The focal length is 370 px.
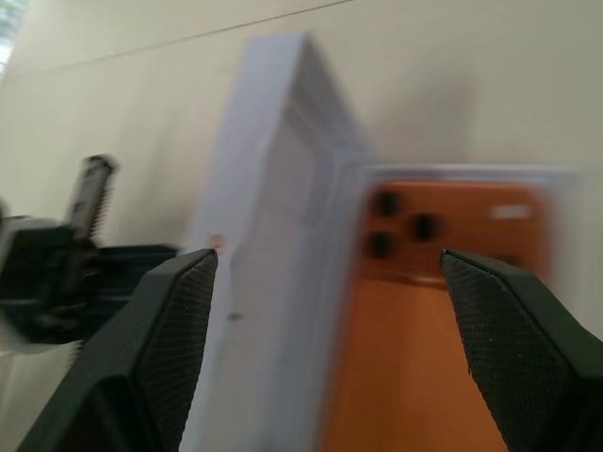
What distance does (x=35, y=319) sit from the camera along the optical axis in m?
0.157

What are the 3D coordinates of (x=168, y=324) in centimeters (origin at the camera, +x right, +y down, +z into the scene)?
(-2.3, 1.8, 6.6)

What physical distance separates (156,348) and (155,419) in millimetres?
12

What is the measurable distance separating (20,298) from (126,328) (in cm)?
12.4

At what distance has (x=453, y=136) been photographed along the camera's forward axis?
18.3cm

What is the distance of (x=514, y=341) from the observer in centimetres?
6.8

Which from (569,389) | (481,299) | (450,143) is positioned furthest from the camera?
(450,143)

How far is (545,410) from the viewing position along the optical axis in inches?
2.38

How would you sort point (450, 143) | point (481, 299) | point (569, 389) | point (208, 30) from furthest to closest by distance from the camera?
point (208, 30), point (450, 143), point (481, 299), point (569, 389)

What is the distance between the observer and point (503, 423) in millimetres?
73

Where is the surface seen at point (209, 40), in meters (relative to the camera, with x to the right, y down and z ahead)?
(-0.073, -0.157, 0.311)

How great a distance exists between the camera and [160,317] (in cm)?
6.4

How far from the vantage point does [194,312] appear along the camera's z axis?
0.081 meters

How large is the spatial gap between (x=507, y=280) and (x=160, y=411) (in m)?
0.069

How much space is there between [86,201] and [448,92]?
18.9cm

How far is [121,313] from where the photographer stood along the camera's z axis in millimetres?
68

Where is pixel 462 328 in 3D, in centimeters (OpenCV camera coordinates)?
(4.1, 2.6, 9.3)

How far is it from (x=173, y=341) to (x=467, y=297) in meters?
0.067

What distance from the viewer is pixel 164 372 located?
64 mm

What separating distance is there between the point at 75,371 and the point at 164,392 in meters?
0.015

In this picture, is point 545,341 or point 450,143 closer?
point 545,341

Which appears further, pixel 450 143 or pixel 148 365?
pixel 450 143
